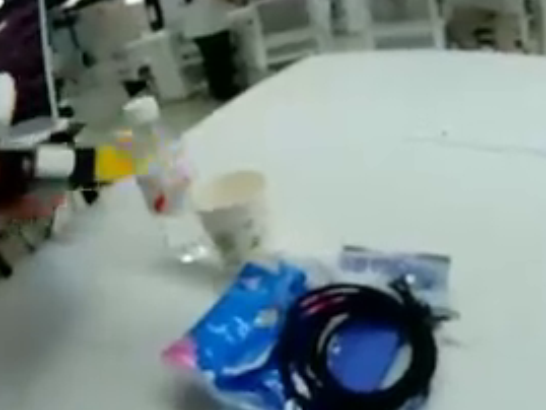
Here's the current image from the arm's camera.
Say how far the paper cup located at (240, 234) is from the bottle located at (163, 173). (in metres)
approximately 0.099 metres
